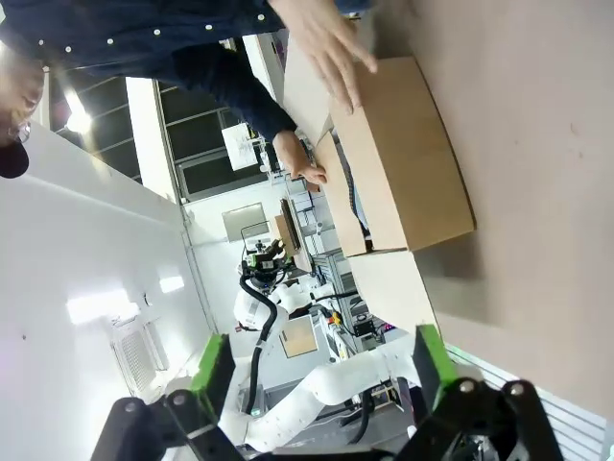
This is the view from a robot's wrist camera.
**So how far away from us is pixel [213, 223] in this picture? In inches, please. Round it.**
220 in

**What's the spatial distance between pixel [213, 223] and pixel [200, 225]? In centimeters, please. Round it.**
23 cm

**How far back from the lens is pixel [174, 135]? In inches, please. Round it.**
212 in

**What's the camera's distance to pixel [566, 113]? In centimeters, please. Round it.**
22 cm

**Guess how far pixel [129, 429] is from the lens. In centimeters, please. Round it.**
8 cm

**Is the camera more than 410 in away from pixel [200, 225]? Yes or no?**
No

